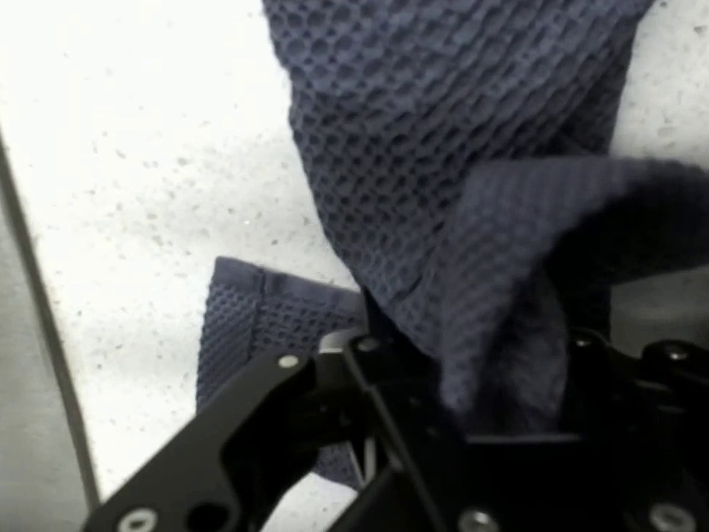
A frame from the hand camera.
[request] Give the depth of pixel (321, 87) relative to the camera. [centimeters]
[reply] That's 12.6 cm.
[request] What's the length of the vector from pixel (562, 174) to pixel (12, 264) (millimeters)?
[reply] approx 173 mm
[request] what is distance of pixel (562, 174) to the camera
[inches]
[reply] Around 4.3 in.
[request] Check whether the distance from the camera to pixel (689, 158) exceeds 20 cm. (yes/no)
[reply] No.
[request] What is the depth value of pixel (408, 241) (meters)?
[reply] I'd estimate 0.136 m.
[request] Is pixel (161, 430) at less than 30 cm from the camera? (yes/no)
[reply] Yes.
